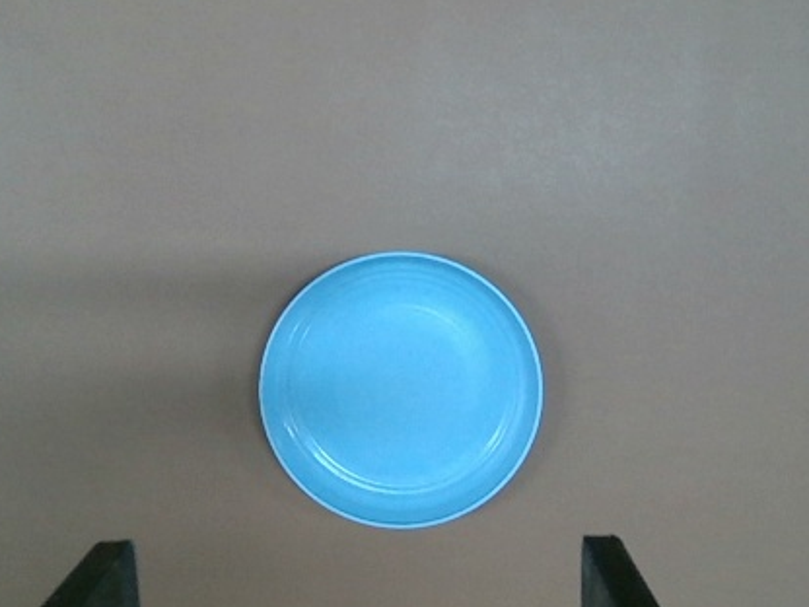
[request] I want to know how far the blue plate at (399, 376) is from the camera. (in cm) Reply in plain English.
[reply] Along the camera's viewing axis, the blue plate at (399, 376) is 54.2cm out.
[request] Does the blue plate at (399, 376) measure less than 29cm from side to side?
[reply] Yes
